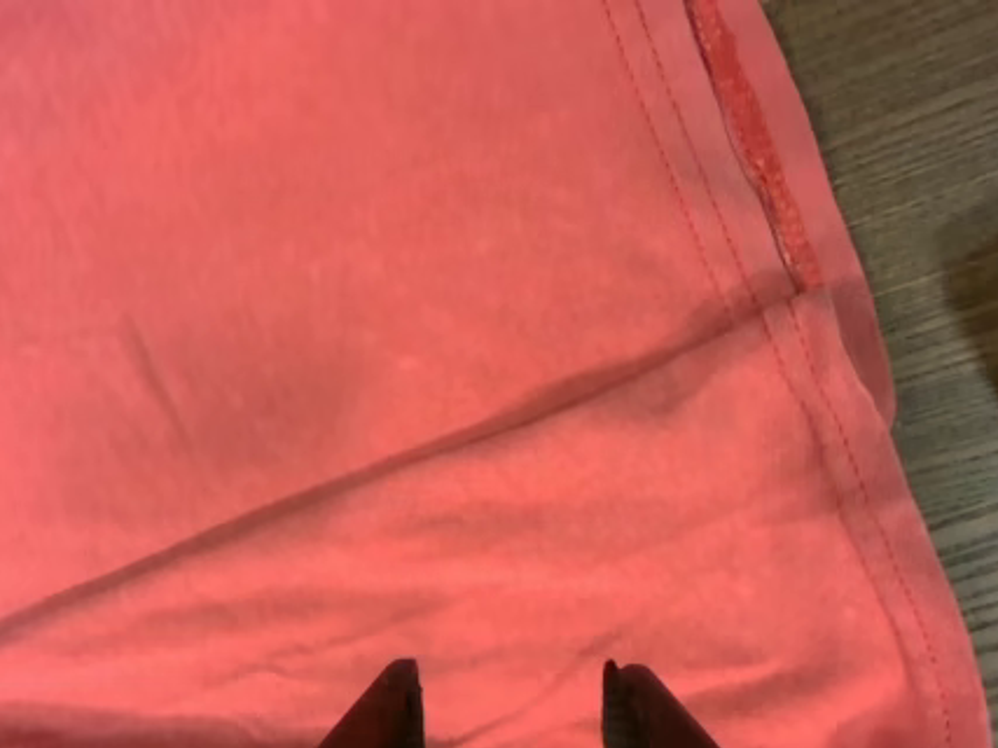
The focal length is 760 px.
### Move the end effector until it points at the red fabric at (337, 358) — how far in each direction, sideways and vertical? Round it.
2 in to the left; 0 in up

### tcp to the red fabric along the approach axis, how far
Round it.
About 4 in

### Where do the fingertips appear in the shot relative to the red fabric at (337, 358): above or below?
Below

